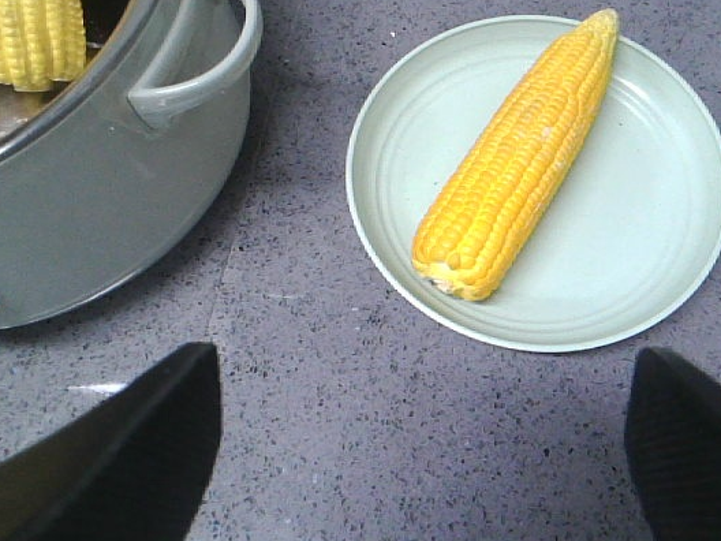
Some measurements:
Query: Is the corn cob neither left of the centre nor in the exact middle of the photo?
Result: yes
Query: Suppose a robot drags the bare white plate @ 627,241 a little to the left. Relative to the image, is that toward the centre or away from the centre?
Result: toward the centre
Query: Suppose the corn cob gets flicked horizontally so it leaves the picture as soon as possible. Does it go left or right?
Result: right
